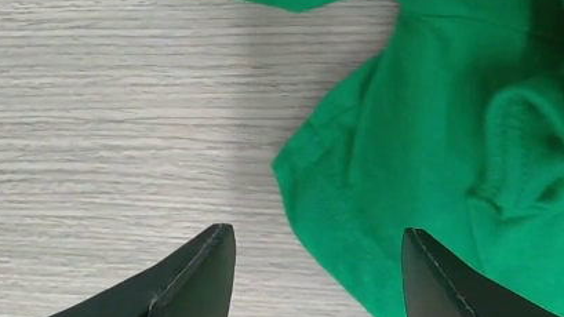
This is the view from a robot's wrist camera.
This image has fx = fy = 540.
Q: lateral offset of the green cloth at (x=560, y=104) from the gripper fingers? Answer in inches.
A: Around 2.4 inches right.
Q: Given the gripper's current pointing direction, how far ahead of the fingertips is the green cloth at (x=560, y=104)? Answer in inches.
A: 0.8 inches or so.
